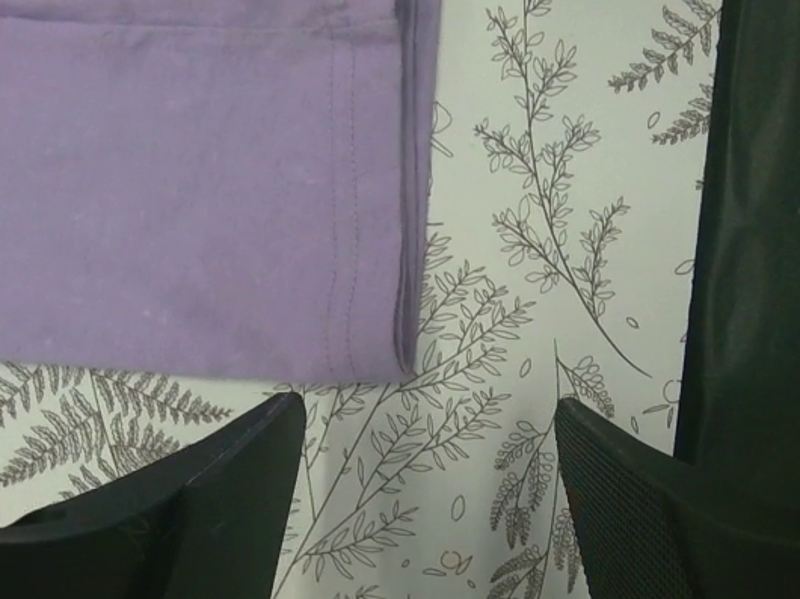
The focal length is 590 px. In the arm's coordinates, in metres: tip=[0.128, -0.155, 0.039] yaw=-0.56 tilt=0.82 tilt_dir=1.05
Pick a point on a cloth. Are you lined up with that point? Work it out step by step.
Cloth: at (195, 144)
Going straight down, the gripper lands at: (430, 392)
Offset right in the image ≈ -0.070 m
Offset up in the image ≈ 0.074 m
Image right, in the arm's axes = (cos(yaw), sin(yaw)) = (cos(-0.56), sin(-0.56)) = (0.847, -0.531)
Image up, in the arm's axes = (-sin(yaw), cos(yaw)) = (0.531, 0.847)
Move = offset right · image right + offset up · image up = -0.070 · (0.847, -0.531) + 0.074 · (0.531, 0.847) = (-0.020, 0.100) m
Target = tip + move = (0.128, -0.155) + (-0.020, 0.100) = (0.108, -0.055) m
Distance to move = √((-0.020)² + 0.100²) = 0.102 m
Lined up (within 0.02 m)? 0.102 ≥ 0.02, so no
